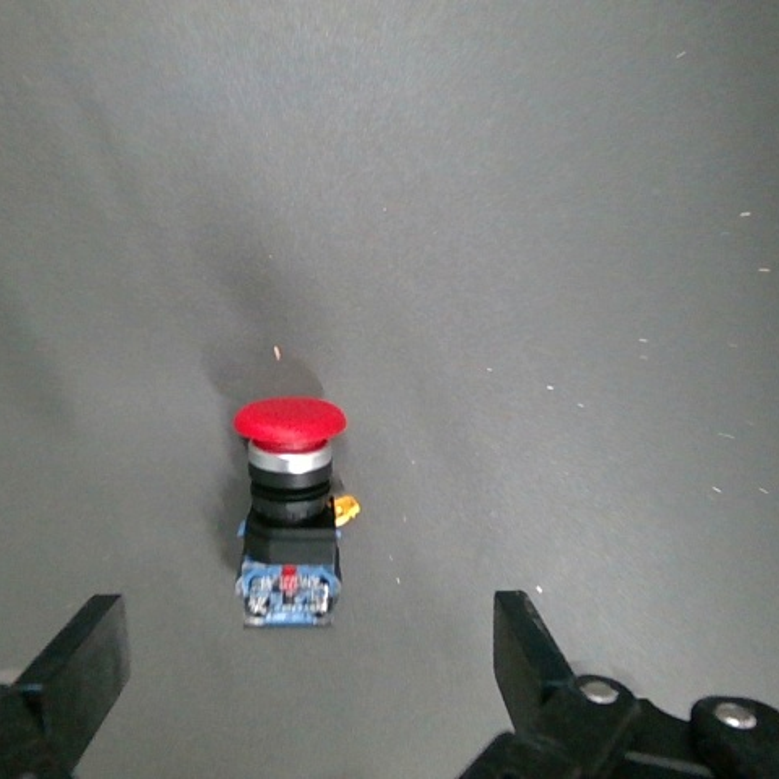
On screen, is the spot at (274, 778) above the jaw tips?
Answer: nope
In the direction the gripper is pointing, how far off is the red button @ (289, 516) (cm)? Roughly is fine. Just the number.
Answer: 5
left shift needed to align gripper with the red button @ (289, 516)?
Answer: yep
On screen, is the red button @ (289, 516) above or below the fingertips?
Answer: above
